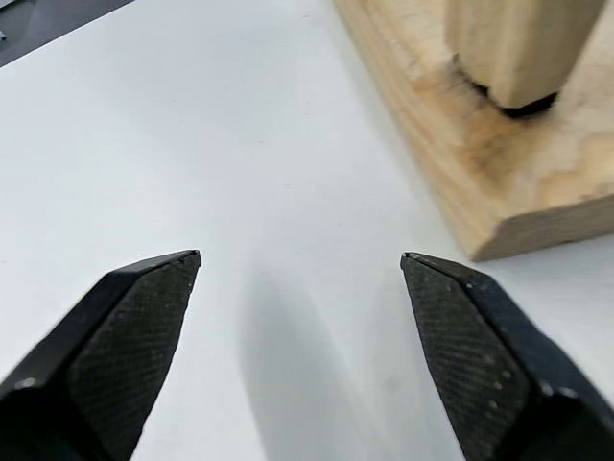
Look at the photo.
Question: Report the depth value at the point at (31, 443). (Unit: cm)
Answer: About 12 centimeters

